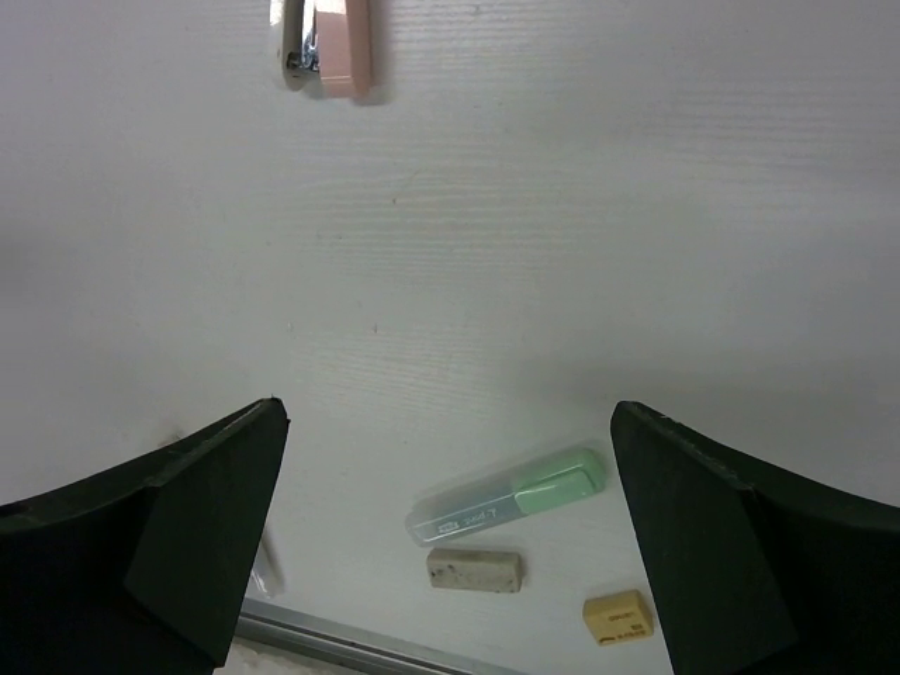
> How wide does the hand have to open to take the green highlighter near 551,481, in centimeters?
~2.4 centimeters
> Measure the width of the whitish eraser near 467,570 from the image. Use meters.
~0.022 meters
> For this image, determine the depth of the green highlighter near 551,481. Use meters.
~0.282 meters
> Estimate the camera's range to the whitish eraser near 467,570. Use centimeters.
~31.8 centimeters
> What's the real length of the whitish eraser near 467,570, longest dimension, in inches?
~2.2 inches
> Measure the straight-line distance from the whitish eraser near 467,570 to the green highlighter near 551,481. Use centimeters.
~8.2 centimeters
